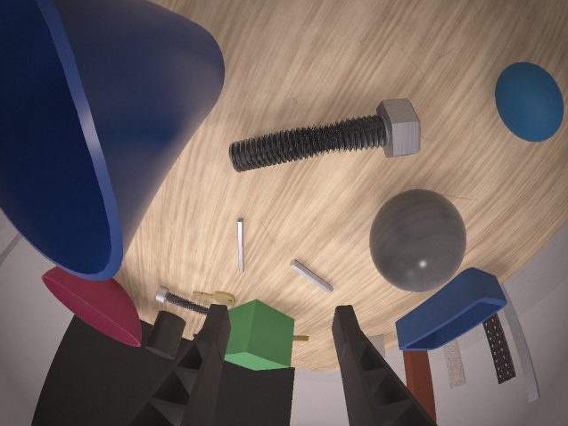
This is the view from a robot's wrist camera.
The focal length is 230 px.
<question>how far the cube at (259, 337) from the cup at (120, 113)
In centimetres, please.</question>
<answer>21.4 cm.</answer>
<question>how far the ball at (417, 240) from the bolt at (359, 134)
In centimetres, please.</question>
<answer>5.2 cm.</answer>
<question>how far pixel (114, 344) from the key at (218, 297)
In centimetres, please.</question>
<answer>46.6 cm.</answer>
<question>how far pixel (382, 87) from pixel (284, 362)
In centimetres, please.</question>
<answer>23.7 cm.</answer>
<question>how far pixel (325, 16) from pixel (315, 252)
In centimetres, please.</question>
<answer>14.8 cm.</answer>
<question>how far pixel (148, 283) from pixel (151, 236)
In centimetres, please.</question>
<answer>9.8 cm.</answer>
